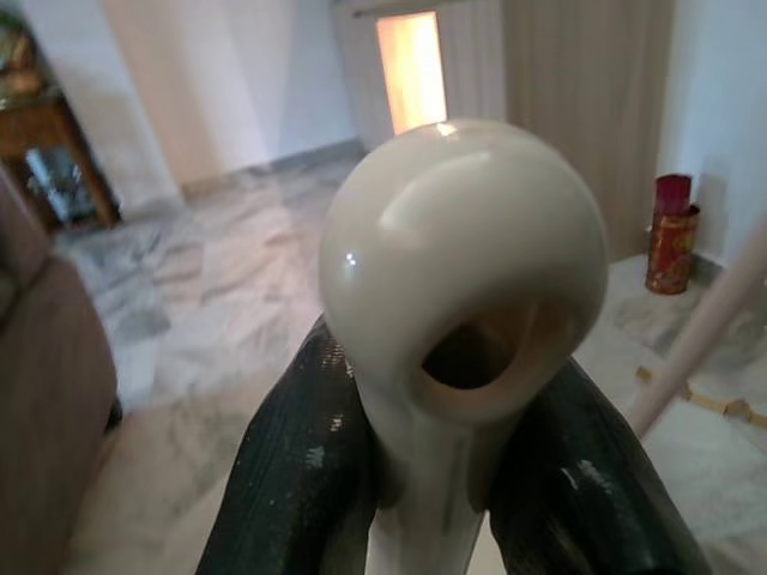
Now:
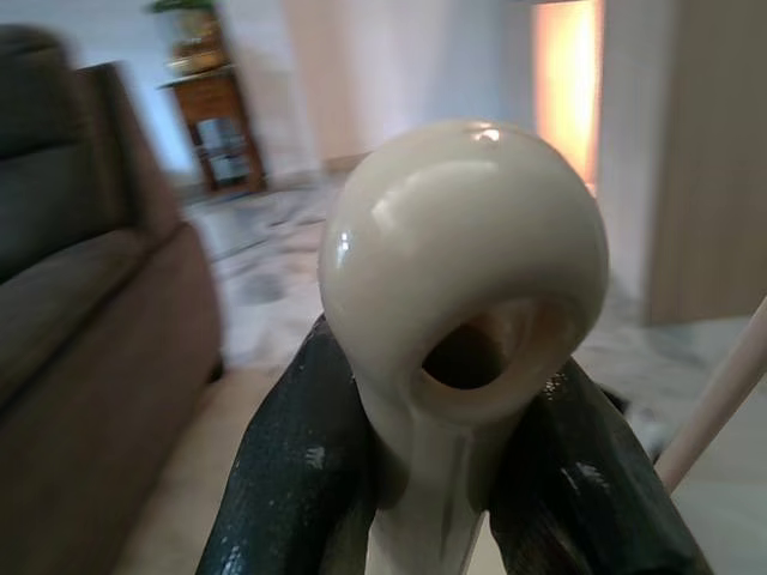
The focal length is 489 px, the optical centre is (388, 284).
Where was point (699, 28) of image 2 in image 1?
[525, 33]
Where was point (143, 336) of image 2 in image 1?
[33, 385]
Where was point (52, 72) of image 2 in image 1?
out of view
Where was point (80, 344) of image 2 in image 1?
out of view
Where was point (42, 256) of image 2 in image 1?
out of view
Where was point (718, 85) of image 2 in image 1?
[546, 80]
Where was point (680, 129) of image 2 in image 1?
[523, 118]
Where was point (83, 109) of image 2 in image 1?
out of view
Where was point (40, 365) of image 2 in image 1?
out of view
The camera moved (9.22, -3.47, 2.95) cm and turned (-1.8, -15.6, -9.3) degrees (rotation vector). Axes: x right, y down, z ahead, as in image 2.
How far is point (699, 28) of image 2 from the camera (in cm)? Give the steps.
Match in image 1: (525, 33)
Lens distortion: small
Corrected for the turn = (525, 33) rotated by (1.8, 15.6, 9.3) degrees = (738, 18)
Parallax in x = 738 − 699 = 39 px
Pixels from centre = 738 − 388 = 350 px
Depth = (focal length × move right − pixels from centre × move ahead) / parallax = (489 × 9.22 − 350 × 2.95) / 39 = (4508.58 − 1032.5) / 39 = 3476.08 / 39 = 89.1 cm
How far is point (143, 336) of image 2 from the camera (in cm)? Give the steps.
Match in image 1: (33, 385)
Lens distortion: small
Corrected for the turn = (33, 385) rotated by (1.8, 15.6, 9.3) degrees = (199, 316)
Parallax in x = 199 − 143 = 56 px
Pixels from centre = 199 − 388 = -189 px
Depth = (focal length × move right − pixels from centre × move ahead) / parallax = (489 × 9.22 − (-189) × 2.95) / 56 = (4508.58 − (-557.55)) / 56 = 5066.13 / 56 = 90.5 cm
